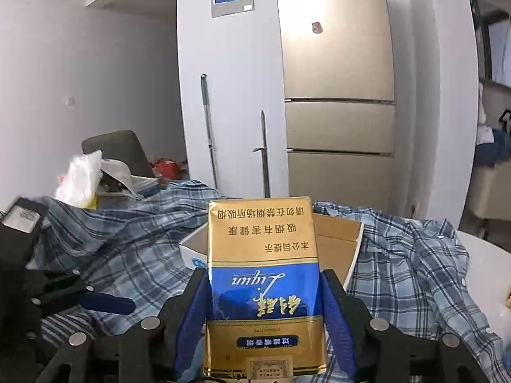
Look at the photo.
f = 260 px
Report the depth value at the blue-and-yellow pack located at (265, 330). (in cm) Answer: 9.9 cm
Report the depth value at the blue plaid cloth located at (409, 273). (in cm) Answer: 31.2 cm
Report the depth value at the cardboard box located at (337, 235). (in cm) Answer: 43.5 cm
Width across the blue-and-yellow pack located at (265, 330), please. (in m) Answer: 0.046 m
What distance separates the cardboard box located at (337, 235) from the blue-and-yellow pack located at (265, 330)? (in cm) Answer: 36.1 cm
